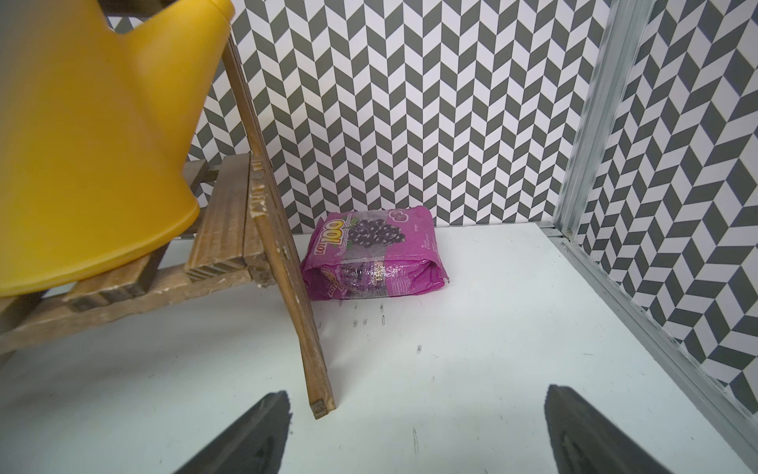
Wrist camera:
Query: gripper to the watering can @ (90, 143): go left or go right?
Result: left
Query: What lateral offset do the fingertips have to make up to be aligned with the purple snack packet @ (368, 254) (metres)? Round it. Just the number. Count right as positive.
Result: -0.04
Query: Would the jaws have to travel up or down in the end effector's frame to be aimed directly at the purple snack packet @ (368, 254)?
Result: down
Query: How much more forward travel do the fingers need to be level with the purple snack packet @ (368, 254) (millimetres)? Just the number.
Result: 210
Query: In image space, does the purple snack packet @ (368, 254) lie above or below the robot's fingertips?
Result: above
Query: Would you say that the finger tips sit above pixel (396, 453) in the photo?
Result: yes
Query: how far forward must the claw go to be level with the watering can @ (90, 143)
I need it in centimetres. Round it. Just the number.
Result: 4
